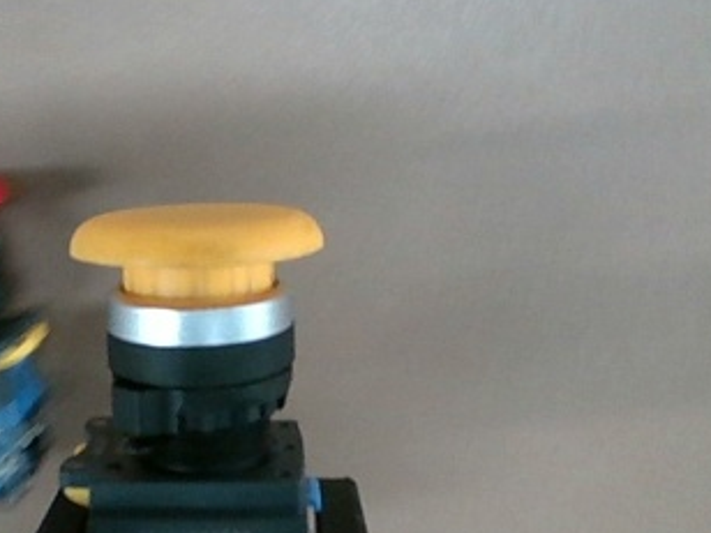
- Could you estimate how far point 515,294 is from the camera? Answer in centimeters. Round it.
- 24 centimeters
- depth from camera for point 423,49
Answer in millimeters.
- 224 millimeters
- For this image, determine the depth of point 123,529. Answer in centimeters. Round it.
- 13 centimeters
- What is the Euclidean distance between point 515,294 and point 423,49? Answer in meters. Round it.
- 0.07 meters
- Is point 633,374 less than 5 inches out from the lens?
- no
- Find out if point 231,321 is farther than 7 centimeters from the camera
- yes
